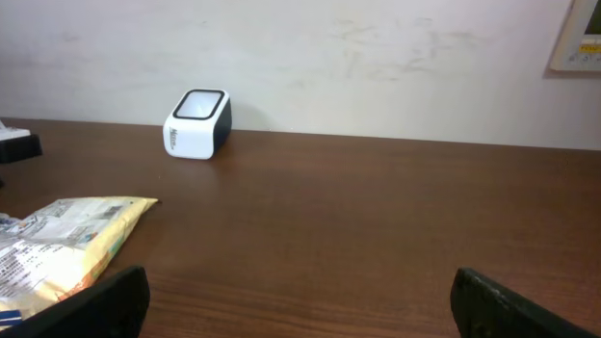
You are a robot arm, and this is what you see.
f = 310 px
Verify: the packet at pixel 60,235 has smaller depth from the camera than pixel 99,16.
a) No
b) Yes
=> b
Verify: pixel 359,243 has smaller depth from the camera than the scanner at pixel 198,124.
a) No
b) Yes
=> b
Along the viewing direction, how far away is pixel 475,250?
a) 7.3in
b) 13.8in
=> b
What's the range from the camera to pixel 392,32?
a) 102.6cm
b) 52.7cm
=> b
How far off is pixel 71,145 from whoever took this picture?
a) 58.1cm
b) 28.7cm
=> a
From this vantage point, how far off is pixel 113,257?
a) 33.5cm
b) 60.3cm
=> a
